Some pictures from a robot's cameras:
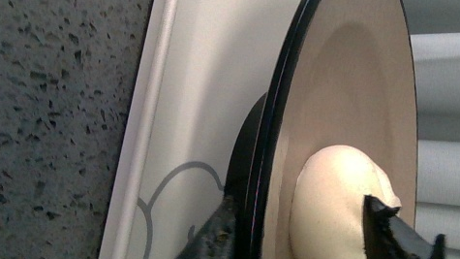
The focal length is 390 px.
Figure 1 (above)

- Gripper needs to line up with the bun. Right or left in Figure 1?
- Right.
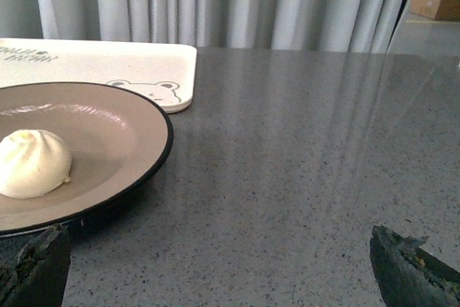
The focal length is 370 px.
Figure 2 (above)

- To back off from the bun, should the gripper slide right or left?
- Right.
